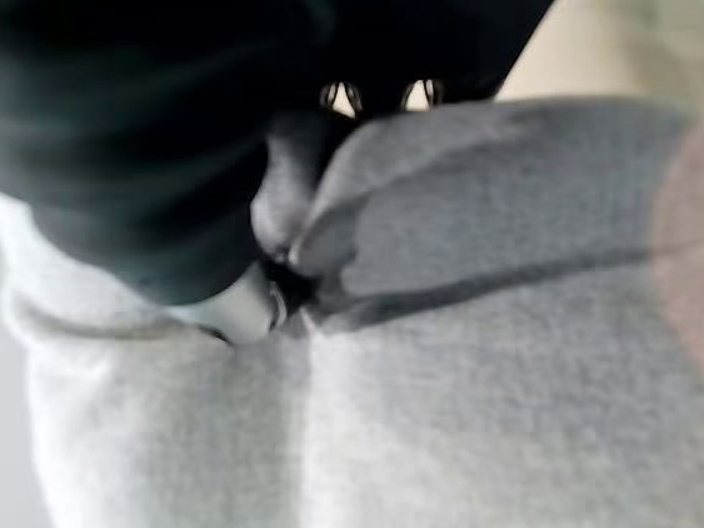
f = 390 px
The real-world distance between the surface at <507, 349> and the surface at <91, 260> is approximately 102 mm.
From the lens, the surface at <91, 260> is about 84 mm away.
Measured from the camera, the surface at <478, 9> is 113 mm away.
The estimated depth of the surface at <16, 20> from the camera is 49 mm.
